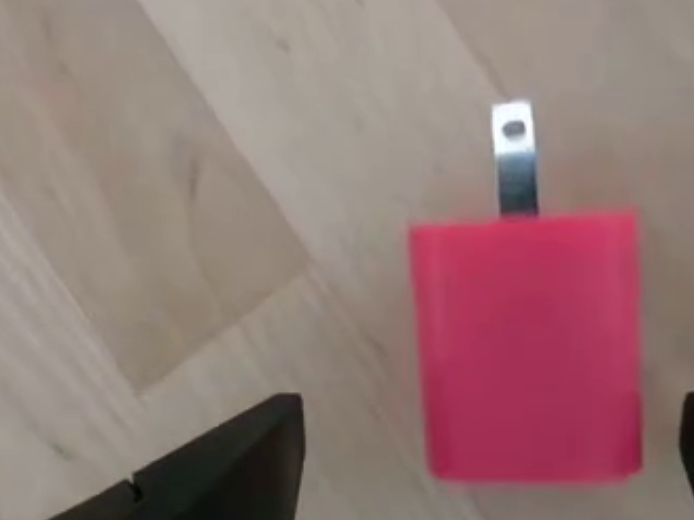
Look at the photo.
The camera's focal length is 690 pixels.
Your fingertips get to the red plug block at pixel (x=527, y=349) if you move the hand 0.003 m right, 0.017 m up and 0.010 m back.
